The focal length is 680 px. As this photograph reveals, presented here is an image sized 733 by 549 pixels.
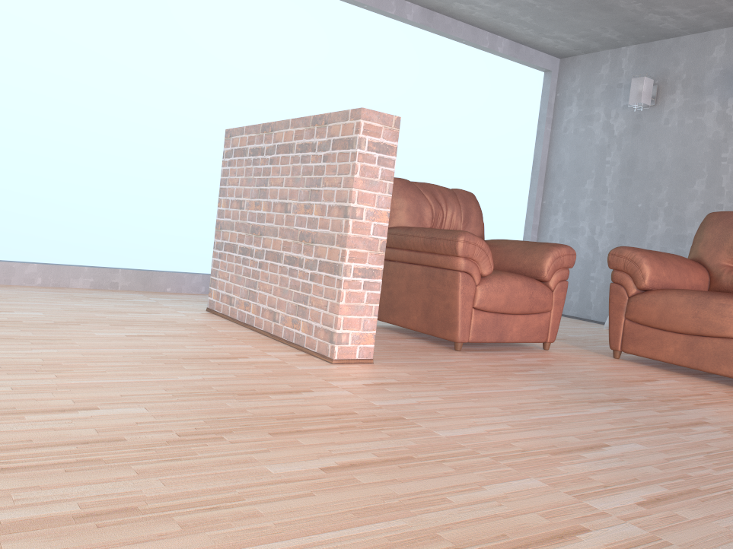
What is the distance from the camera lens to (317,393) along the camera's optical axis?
7.42 feet

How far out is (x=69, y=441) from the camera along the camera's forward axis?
1545 mm

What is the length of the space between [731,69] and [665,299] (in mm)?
2599

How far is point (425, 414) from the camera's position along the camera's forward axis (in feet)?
7.05

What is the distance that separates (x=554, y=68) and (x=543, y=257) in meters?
3.41

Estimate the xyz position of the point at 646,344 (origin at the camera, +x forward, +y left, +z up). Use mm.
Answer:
(3714, -1548, -389)

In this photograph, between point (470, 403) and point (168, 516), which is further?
point (470, 403)

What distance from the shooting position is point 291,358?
2.81 meters

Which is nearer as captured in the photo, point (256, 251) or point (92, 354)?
point (92, 354)

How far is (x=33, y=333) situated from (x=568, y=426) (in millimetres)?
2077

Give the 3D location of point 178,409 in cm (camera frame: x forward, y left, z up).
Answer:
(189, 53, -38)

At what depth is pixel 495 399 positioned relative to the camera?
2473 mm

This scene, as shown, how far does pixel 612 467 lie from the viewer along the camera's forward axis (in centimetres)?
181

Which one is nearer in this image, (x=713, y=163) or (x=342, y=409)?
(x=342, y=409)

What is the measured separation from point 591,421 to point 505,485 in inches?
33.3

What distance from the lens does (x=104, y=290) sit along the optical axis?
4368mm

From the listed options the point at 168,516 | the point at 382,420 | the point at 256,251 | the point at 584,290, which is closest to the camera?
the point at 168,516

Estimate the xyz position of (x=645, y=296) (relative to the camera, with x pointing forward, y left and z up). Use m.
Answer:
(3.73, -1.55, -0.12)

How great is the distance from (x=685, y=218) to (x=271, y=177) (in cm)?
366

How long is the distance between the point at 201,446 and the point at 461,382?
134cm

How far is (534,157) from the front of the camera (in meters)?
6.63

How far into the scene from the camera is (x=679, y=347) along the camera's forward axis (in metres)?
3.56

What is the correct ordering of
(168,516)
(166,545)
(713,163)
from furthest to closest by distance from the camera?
(713,163)
(168,516)
(166,545)
